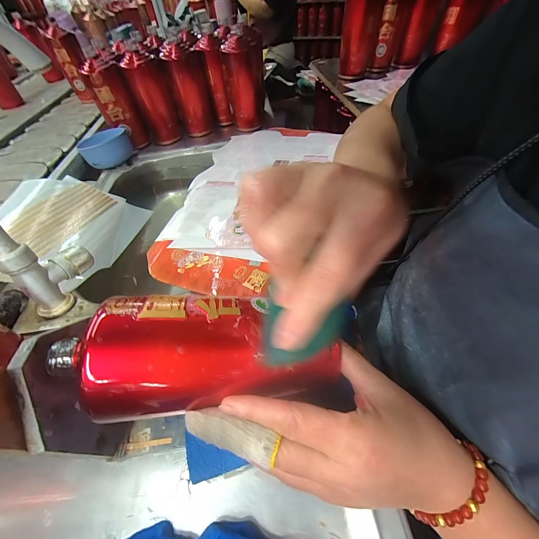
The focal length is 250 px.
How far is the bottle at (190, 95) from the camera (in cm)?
61.0
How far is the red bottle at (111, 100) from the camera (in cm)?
56.7
